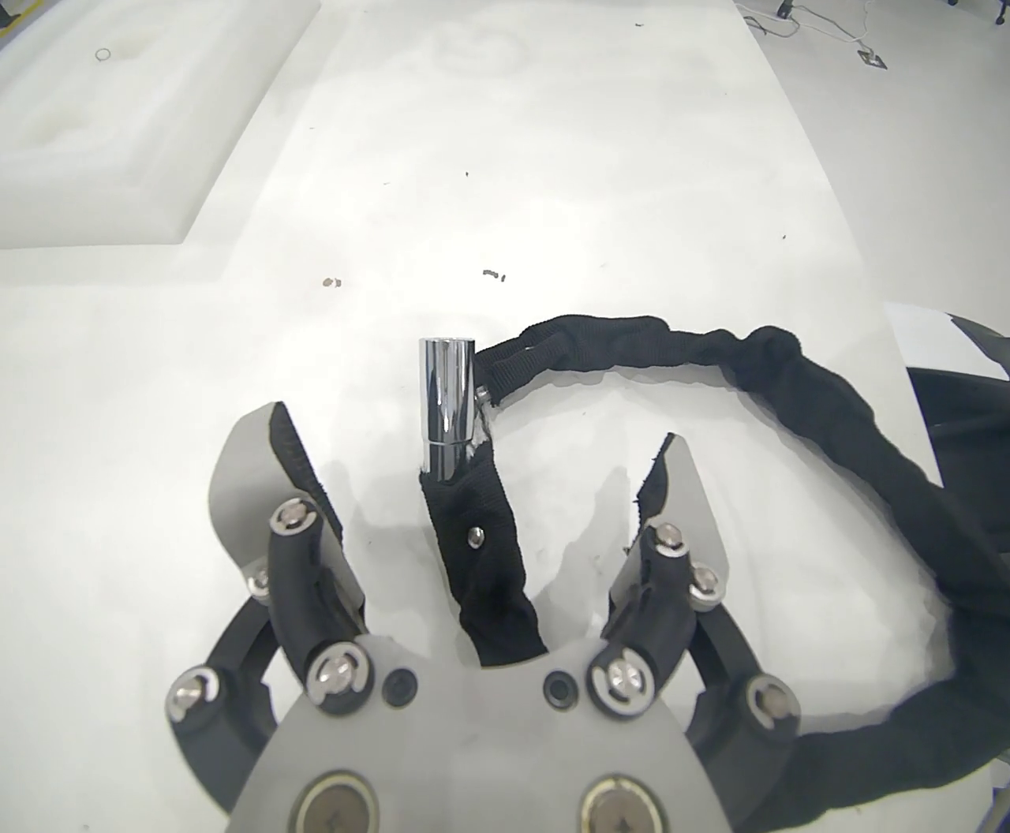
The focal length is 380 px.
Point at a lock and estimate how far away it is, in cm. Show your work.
Location: (447, 411)
Opposite edges: (447, 337), (451, 479)
Span in the image = √((451 - 447)² + (479 - 337)²) = 142 px
True span ≈ 4.6 cm
Distance = focal length × true span / span in the image = 380 × 4.6 / 142 = 12.3 cm
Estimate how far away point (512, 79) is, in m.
0.26
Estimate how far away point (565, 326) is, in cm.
15.4
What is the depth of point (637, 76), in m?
0.26
